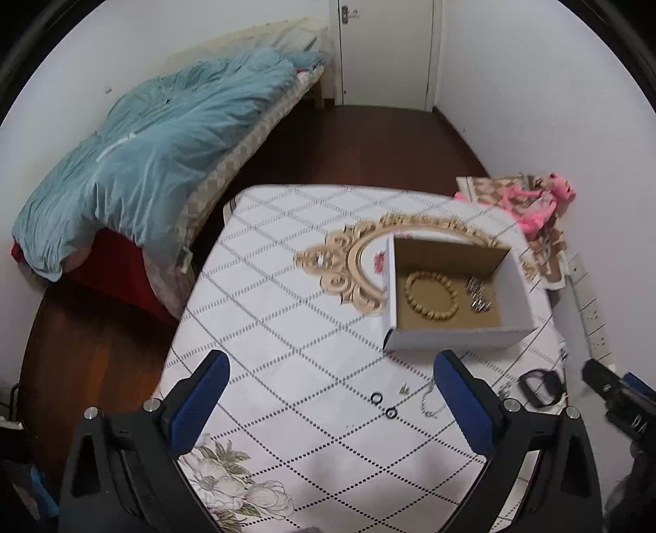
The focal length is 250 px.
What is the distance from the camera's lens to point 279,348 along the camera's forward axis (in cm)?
29.3

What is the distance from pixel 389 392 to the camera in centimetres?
25.7

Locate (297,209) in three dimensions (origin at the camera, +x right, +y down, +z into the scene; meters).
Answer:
(-0.058, -0.123, 0.432)

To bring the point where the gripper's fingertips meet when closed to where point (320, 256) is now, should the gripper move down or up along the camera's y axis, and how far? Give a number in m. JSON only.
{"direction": "up", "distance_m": 0.068}

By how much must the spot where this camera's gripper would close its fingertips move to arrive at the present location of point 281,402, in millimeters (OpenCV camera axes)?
(-56, 104, 125)

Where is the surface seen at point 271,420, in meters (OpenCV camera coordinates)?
(-0.066, 0.157, 0.244)

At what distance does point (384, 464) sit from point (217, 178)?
66.0cm

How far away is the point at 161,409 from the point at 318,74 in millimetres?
2011

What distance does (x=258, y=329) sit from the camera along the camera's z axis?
30.7 cm

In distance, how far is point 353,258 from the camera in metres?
0.36

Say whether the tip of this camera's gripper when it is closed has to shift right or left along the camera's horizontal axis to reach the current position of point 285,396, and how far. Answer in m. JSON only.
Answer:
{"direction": "left", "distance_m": 0.051}

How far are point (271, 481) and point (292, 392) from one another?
11.2 cm

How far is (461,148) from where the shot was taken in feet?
4.75

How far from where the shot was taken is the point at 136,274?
45.8 centimetres

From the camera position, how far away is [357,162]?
133.1cm

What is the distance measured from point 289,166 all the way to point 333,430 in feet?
4.54

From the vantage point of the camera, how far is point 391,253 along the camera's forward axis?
0.906 feet

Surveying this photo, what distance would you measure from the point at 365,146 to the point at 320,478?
65.35 inches

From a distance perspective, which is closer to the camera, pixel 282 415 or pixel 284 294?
pixel 282 415

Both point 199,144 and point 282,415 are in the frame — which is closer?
point 282,415

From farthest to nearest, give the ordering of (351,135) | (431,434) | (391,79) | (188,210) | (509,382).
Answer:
(391,79) → (351,135) → (188,210) → (509,382) → (431,434)

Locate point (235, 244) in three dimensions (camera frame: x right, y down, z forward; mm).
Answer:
(-157, -56, 391)

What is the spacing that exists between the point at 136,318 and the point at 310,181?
105.6 cm

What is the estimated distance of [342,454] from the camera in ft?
0.72

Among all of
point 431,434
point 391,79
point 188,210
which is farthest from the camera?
point 391,79

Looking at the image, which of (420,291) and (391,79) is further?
(391,79)

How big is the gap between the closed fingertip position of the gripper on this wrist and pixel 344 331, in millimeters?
176
